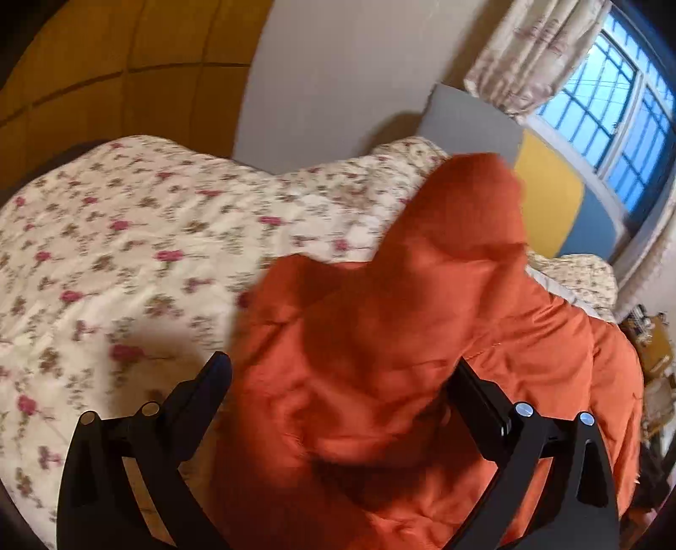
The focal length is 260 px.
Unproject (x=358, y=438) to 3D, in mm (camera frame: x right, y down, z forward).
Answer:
(10, 69, 101)

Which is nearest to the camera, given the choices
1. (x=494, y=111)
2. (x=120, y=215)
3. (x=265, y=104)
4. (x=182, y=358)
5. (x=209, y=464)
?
(x=209, y=464)

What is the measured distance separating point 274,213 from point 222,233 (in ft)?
0.233

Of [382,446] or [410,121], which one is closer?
[382,446]

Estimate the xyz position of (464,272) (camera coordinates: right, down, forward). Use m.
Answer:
(0.048, -0.004, 0.090)

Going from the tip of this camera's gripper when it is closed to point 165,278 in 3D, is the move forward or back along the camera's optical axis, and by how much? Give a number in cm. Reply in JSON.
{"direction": "forward", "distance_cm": 6.1}

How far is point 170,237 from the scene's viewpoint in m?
0.222

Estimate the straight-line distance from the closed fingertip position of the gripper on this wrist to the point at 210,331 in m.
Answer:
0.103

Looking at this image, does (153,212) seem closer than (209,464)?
No

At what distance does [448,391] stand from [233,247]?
0.221 m

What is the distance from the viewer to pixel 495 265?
90 millimetres

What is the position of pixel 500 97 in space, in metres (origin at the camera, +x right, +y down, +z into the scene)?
(0.648, -0.734, 0.682)

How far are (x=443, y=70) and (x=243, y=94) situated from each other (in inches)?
40.52

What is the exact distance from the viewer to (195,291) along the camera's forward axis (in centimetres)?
19.3

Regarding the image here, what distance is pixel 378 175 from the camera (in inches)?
21.71

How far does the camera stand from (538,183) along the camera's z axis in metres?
0.708

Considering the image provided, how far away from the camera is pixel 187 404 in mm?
69

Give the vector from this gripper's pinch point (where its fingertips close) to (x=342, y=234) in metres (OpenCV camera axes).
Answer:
(0.007, -0.090, 0.170)

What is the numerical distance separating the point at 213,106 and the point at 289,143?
0.465 meters

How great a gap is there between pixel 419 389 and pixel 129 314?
0.206m

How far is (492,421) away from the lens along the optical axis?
65mm

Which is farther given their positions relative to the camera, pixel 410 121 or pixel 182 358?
pixel 410 121

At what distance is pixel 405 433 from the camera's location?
0.099 meters

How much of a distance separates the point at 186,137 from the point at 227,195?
987 millimetres

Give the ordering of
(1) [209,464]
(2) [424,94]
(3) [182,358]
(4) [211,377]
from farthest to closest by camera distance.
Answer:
(2) [424,94] > (3) [182,358] > (1) [209,464] > (4) [211,377]

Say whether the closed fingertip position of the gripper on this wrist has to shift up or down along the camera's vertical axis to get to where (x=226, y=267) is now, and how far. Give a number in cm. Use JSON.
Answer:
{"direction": "up", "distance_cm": 4.8}

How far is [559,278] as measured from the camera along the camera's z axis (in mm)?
807
